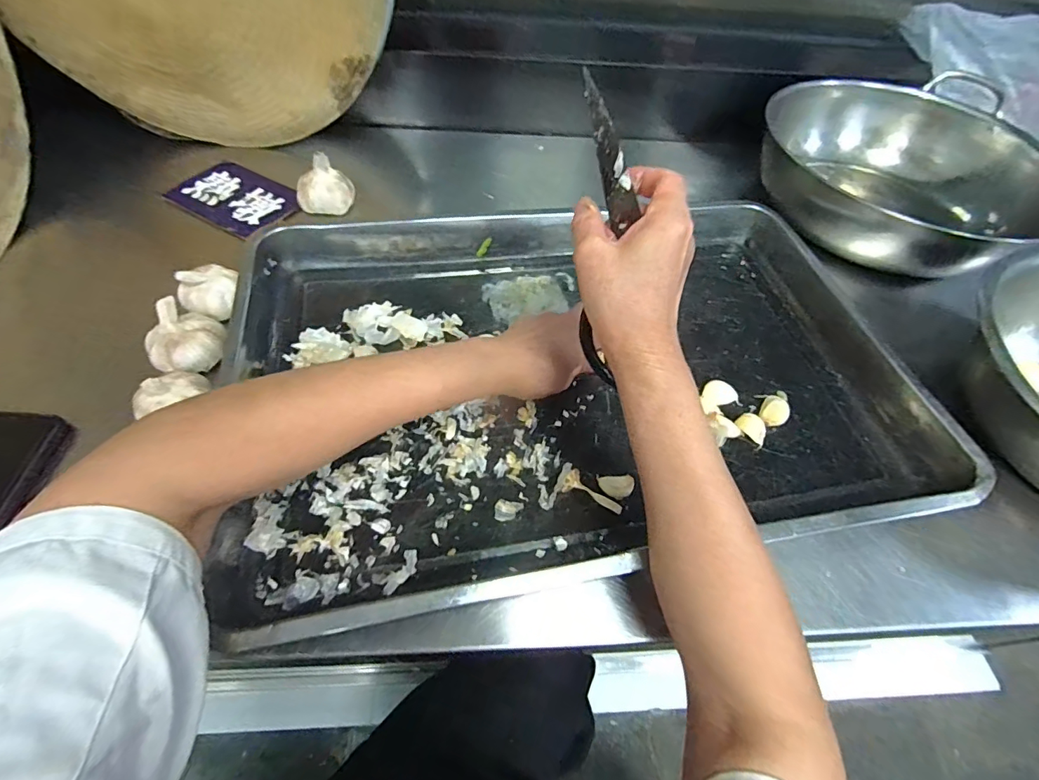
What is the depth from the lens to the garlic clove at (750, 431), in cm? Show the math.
Opposite edges: (736, 419), (764, 442)
True size parallel to the image plane ≈ 3.3 cm
Size in the image = √((764 - 736)² + (442 - 419)²) = 36 px
Focal length ≈ 470 px
Depth = focal length × true size / size in the image = 470 × 3.3 / 36 = 43.1 cm
